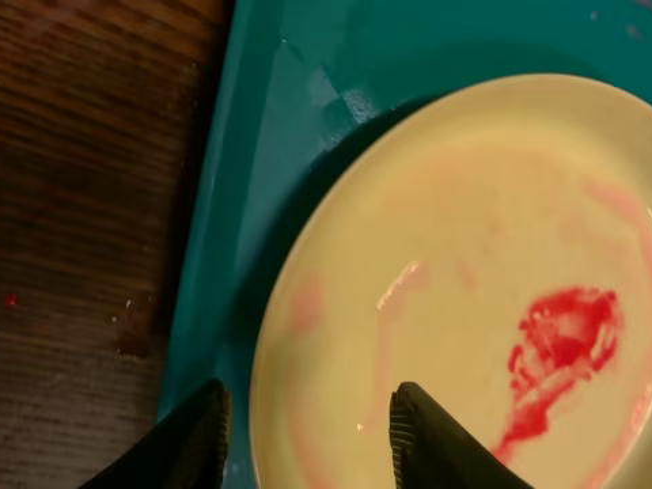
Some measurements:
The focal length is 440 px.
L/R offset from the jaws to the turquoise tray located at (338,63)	Right 9 mm.
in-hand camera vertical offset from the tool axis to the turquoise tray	Up 64 mm.
